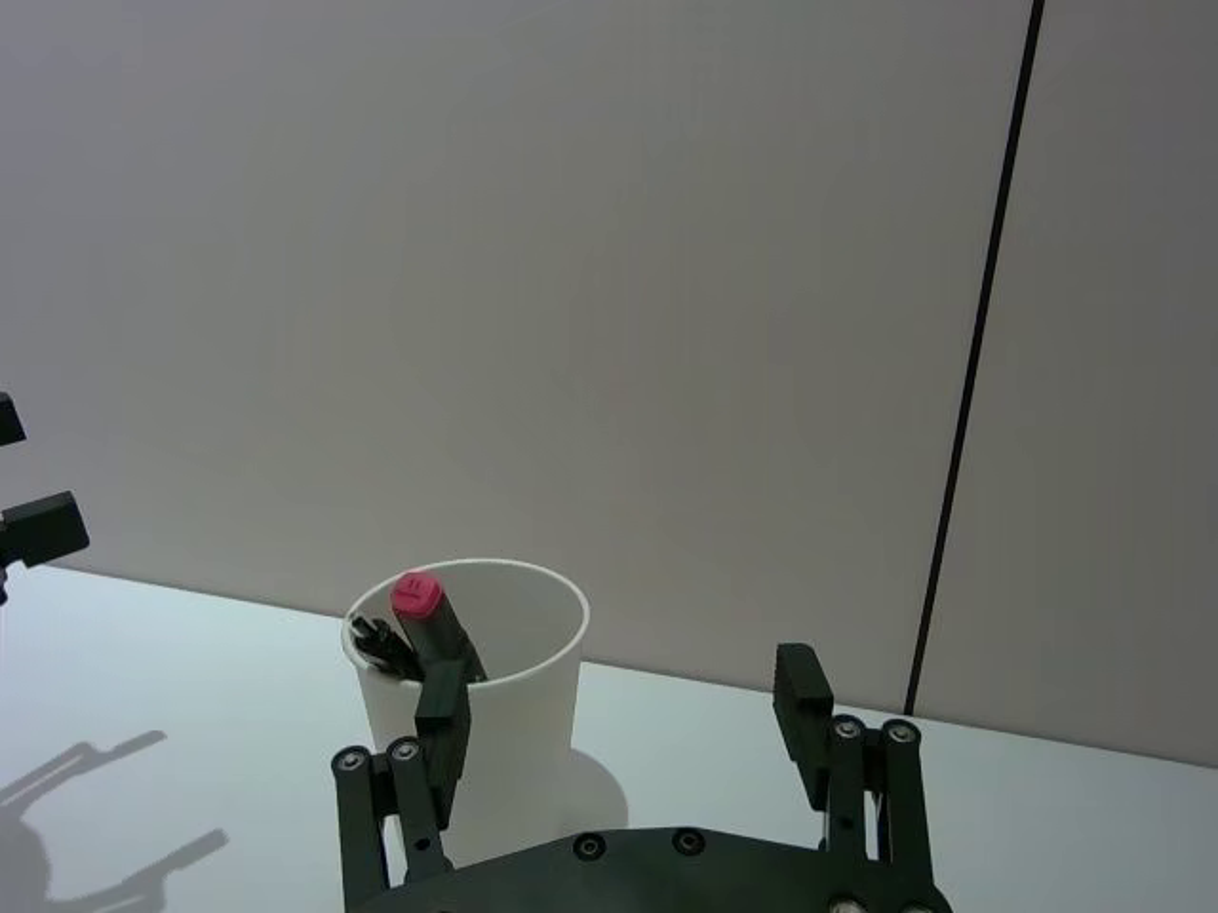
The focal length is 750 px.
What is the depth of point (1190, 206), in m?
0.278
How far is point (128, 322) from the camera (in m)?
0.440
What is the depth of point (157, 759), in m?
0.358
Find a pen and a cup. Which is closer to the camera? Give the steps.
Pen: at (425, 613), depth ≈ 22.9 cm
Cup: at (522, 613), depth ≈ 31.0 cm
Depths: 22.9 < 31.0
Closer to the camera: pen
